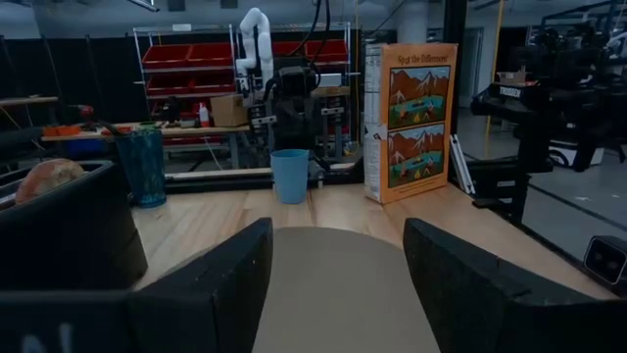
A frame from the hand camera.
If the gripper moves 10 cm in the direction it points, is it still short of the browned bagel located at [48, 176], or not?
Yep.
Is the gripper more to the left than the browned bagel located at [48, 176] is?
Nope.
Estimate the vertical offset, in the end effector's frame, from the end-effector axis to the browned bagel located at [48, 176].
Down 5.4 cm.
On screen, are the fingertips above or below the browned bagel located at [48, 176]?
Below.
